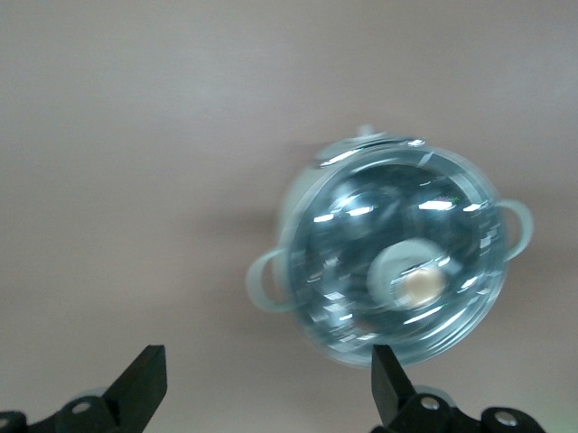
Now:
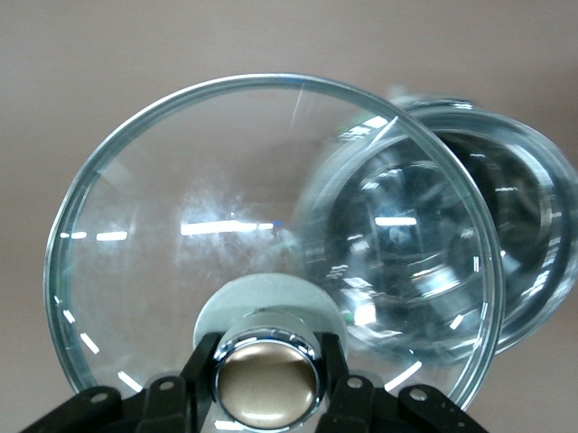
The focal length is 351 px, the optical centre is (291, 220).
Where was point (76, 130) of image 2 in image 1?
[56, 154]
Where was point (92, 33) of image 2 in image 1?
[82, 66]
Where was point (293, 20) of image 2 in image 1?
[270, 67]
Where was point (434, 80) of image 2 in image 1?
[385, 121]
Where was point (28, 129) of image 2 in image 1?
[3, 151]
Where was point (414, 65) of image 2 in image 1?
[369, 108]
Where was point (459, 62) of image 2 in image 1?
[404, 108]
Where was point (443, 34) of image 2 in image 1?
[391, 86]
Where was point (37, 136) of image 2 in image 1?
[13, 159]
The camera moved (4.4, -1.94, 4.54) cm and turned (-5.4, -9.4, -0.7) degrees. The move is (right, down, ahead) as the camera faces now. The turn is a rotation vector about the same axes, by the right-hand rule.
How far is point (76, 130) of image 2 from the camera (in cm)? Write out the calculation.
In image 1: (56, 154)
Lens distortion: small
Without the rotation = (56, 154) rotated by (5.4, 9.4, 0.7) degrees = (129, 124)
Parallax in x = 129 − 76 = 53 px
Pixels from centre = 129 − 291 = -162 px
Depth = (focal length × move right − pixels from centre × move ahead) ÷ parallax = (351 × 4.4 − (-162) × 4.54) ÷ 53 = (1544.4 − (-735.48)) ÷ 53 = 2279.88 ÷ 53 = 43.0 cm
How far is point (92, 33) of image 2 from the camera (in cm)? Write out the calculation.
In image 1: (82, 66)
Lens distortion: small
Without the rotation = (82, 66) rotated by (5.4, 9.4, 0.7) degrees = (148, 37)
Parallax in x = 148 − 92 = 56 px
Pixels from centre = 148 − 291 = -143 px
Depth = (focal length × move right − pixels from centre × move ahead) ÷ parallax = (351 × 4.4 − (-143) × 4.54) ÷ 56 = (1544.4 − (-649.22)) ÷ 56 = 2193.62 ÷ 56 = 39.2 cm
